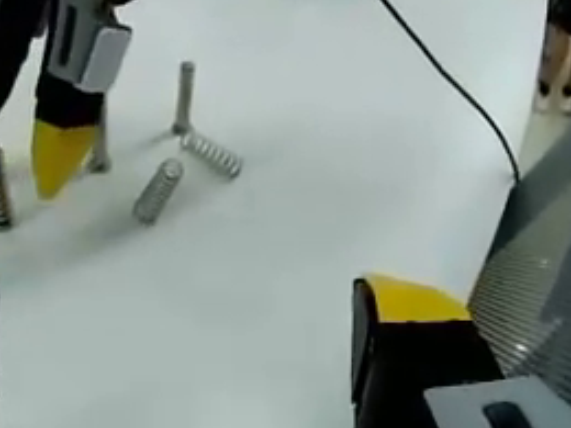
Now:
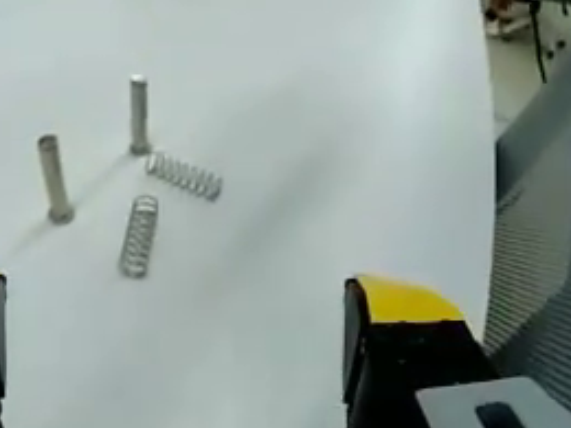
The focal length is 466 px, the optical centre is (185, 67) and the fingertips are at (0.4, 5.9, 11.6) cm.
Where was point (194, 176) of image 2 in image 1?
[219, 154]
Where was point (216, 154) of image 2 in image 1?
[246, 143]
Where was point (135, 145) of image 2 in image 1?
[177, 125]
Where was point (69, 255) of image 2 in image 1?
[97, 197]
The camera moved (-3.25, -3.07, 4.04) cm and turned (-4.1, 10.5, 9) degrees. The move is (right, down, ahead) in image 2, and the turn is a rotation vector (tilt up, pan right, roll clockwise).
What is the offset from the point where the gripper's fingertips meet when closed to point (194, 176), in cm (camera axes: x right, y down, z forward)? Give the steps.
Same point in image 1: (219, 154)
Lens distortion: small
With the camera's turn undone = (219, 154) rotated by (4.1, -10.5, -9) degrees = (144, 120)
Shift in y = 120 − 176 = -56 px
Pixels from centre = 120 − 67 = 53 px
Depth = (focal length × move down − pixels from centre × move ahead) / shift = (466 × (-3.07) − 53 × 4.04) / (-56) = (-1430.62 − 214.12) / (-56) = -1644.74 / (-56) = 29.4 cm
Right of the camera ≈ 0.6 cm
Down from the camera ≈ 7.0 cm
From the fingertips = (right, down, depth) − fingertips = (0.6, 7.0, 29.4) − (0.4, 5.9, 11.6) = (0.2, 1.1, 17.8) cm
Between the fingers? no
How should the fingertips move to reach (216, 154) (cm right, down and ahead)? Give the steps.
Same point in image 1: (246, 143)
Lens distortion: small
With the camera's turn undone = (246, 143) rotated by (4.1, -10.5, -9) degrees = (169, 105)
Shift in y = 105 − 154 = -49 px
Pixels from centre = 105 − 67 = 38 px
Depth = (focal length × move down − pixels from centre × move ahead) / shift = (466 × (-3.07) − 38 × 4.04) / (-49) = (-1430.62 − 153.52) / (-49) = -1584.14 / (-49) = 32.3 cm
Right of the camera = (x − centre x) × depth / focal length = (216 − 185) × 32.3 / 466 = 2.1 cm
Down from the camera = (y − centre y) × depth / focal length = (154 − 67) × 32.3 / 466 = 6.0 cm
From the fingertips = (right, down, depth) − fingertips = (2.1, 6.0, 32.3) − (0.4, 5.9, 11.6) = (1.7, 0.1, 20.7) cm
Between the fingers? no
